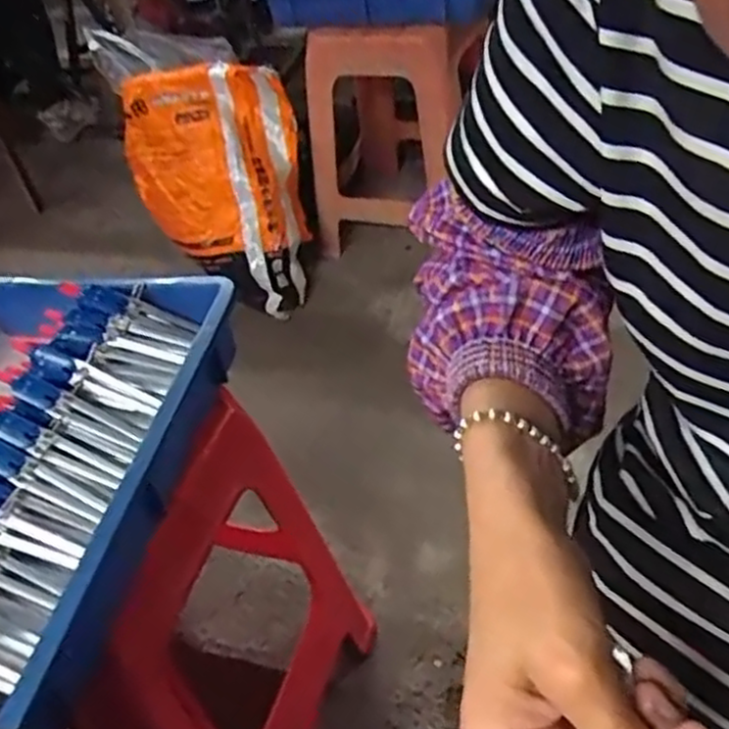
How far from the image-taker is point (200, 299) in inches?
27.89

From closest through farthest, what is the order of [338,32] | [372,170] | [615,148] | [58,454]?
[615,148] → [58,454] → [338,32] → [372,170]

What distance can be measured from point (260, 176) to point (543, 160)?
44.17 inches

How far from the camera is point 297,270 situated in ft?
4.852

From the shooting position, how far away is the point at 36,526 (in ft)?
1.763

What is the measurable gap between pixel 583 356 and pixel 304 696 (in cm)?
56.7

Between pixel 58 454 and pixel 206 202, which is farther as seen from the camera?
pixel 206 202

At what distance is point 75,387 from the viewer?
604mm

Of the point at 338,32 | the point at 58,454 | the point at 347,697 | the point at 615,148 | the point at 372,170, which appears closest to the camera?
the point at 615,148

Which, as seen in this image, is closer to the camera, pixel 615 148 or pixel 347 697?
pixel 615 148

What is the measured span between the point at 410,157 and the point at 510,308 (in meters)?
1.491

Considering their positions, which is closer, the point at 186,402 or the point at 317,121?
the point at 186,402

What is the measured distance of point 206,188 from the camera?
141.9 centimetres

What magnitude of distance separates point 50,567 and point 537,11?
0.474 meters

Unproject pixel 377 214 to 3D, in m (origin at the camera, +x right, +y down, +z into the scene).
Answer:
(0.028, -0.321, 1.591)

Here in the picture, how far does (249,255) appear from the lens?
1421 millimetres

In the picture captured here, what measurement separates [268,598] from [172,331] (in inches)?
19.95

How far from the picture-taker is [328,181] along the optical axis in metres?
1.496

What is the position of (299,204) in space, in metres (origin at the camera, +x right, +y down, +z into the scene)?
(-0.129, -0.317, 1.474)

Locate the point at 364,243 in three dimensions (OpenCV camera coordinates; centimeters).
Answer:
(0.1, -25.5, 157.2)

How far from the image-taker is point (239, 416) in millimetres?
679

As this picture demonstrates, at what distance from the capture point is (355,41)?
4.300 feet

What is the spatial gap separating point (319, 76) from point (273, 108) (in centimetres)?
11.2
